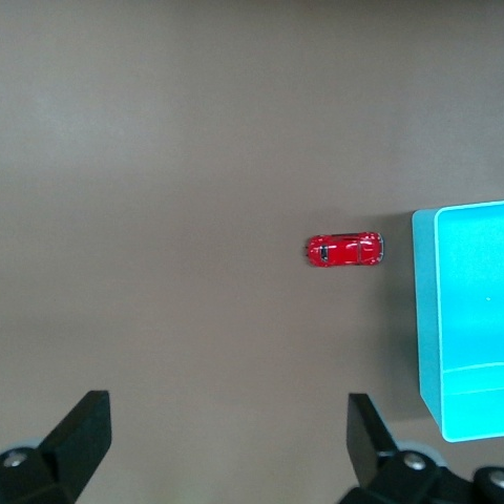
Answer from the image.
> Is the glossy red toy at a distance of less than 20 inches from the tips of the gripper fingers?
Yes.
